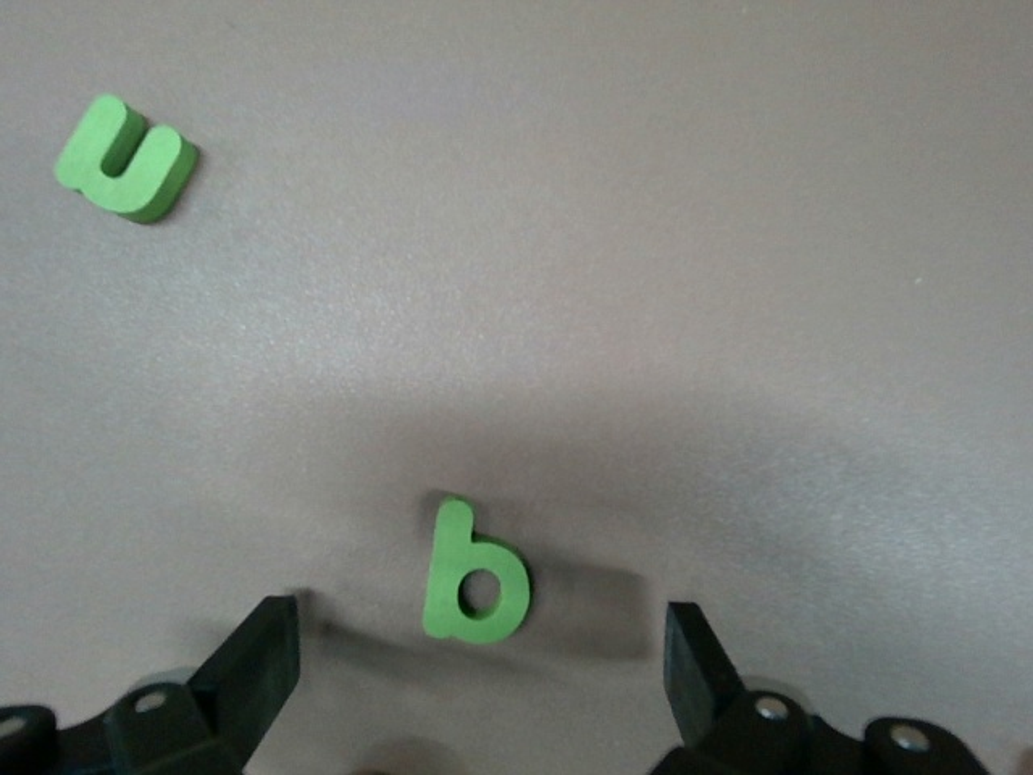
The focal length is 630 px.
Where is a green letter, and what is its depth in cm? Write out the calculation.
Position in the image: (460, 552)
Opposite edges: (431, 565), (527, 579)
Size in the image = sqrt((527 - 431)**2 + (579 - 565)**2) = 97 px
True size ~ 2.3 cm
Distance = focal length * true size / size in the image = 630 * 2.3 / 97 = 14.9 cm
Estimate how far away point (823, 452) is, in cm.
15.8
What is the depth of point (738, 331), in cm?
15.8
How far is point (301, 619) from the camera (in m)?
0.153
